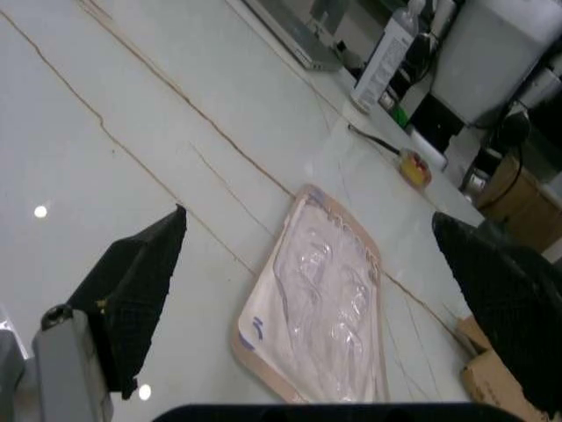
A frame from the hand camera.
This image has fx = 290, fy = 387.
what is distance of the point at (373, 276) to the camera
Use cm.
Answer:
About 29cm from the camera.
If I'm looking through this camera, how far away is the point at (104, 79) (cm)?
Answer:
It's 24cm away.
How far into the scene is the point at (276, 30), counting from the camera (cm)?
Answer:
It's roughly 57cm from the lens.
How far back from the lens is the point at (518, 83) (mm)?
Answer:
Roughly 681mm.
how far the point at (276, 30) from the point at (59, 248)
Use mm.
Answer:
That's roughly 518mm.
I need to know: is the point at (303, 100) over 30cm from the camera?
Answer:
Yes
